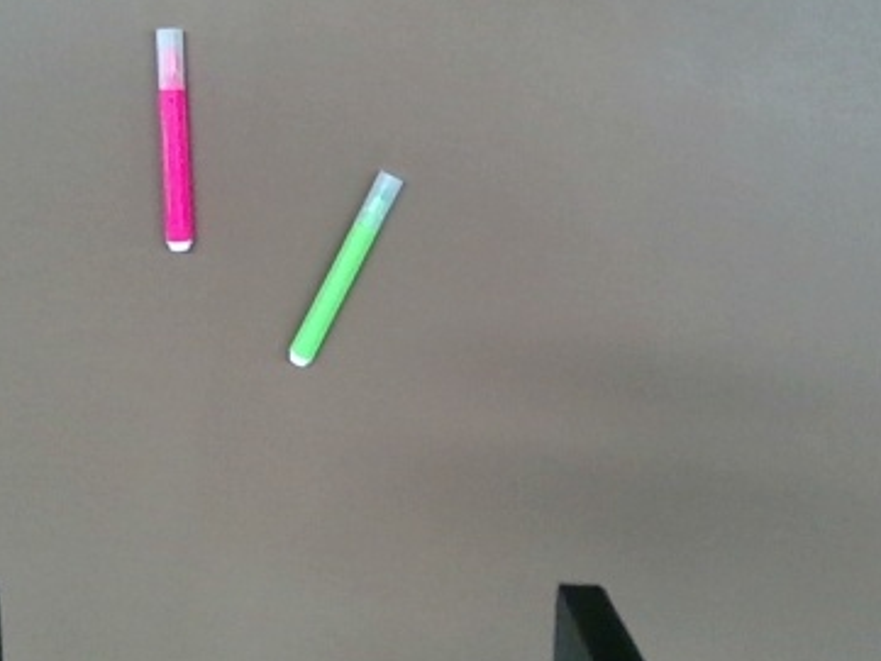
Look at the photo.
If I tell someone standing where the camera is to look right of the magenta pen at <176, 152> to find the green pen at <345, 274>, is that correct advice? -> Yes
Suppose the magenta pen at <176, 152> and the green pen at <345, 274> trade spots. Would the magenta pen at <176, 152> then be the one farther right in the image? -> Yes
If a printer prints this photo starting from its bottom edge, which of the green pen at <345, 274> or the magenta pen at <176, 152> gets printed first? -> The green pen
